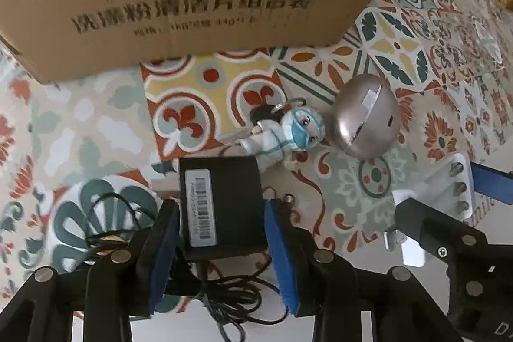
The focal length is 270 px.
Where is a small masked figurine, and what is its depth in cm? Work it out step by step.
Pixel: (274, 143)
Endpoints: (244, 153), (323, 121)
Size in the image = √((323 - 244)² + (153 - 121)²) = 85 px
Physical size ≈ 4.9 cm
Depth = focal length × physical size / size in the image = 270 × 4.9 / 85 = 15.6 cm
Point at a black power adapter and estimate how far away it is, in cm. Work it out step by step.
Pixel: (221, 189)
Endpoints: (217, 157), (225, 257)
Size in the image = √((225 - 217)² + (257 - 157)²) = 100 px
Physical size ≈ 5.0 cm
Depth = focal length × physical size / size in the image = 270 × 5.0 / 100 = 13.5 cm
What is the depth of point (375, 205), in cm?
16.0
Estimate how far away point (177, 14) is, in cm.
13.3
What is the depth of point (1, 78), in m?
0.169
